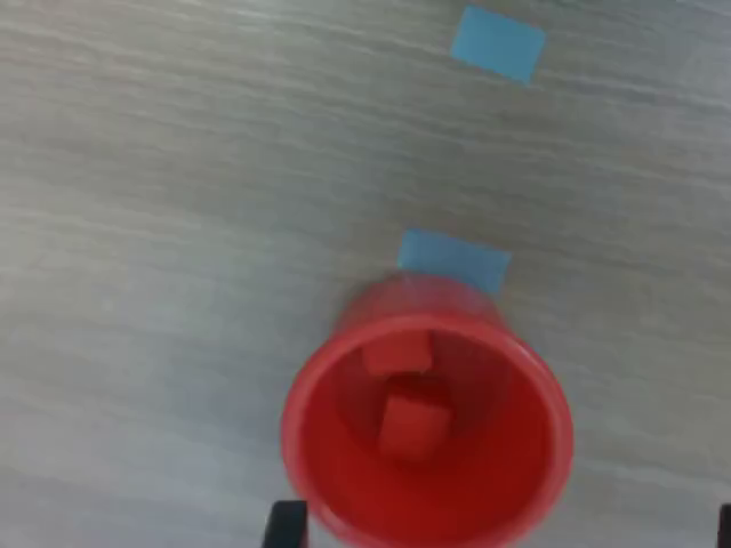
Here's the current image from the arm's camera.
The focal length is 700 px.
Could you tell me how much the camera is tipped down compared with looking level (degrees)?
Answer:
72°
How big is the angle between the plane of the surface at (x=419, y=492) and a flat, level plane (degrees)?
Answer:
88°
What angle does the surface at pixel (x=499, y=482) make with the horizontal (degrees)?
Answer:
87°
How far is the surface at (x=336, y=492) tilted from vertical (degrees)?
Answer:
2°
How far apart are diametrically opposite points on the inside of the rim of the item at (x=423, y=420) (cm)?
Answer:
8.4 cm
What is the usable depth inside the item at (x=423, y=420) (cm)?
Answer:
7.1 cm
